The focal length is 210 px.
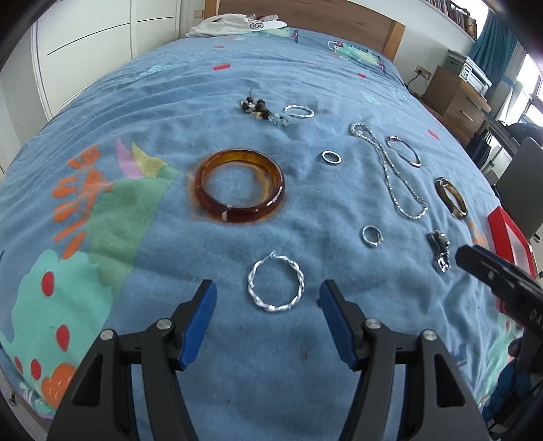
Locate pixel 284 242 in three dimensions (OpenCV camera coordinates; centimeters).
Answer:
(1.2, 1.0, 15.3)

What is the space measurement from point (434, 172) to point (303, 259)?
0.947ft

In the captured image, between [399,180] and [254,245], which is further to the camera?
[399,180]

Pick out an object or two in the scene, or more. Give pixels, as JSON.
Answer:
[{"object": "twisted silver hoop", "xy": [276, 287]}]

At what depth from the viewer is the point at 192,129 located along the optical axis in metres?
0.200

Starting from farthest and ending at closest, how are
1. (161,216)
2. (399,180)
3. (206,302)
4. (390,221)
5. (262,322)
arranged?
(399,180) > (390,221) > (161,216) > (262,322) > (206,302)

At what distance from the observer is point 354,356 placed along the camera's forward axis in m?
0.061

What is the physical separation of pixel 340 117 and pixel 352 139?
5.7cm

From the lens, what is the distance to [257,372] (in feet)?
0.340

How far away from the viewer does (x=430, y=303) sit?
13.6cm

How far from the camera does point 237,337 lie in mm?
115

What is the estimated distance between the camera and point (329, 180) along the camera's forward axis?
0.190 meters

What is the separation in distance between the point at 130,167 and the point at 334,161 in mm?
210

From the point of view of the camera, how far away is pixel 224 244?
0.145 m

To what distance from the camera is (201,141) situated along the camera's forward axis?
0.192m

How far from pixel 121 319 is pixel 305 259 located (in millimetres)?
138

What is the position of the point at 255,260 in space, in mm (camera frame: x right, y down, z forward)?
(-10, 22, 143)

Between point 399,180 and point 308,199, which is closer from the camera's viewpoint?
point 308,199
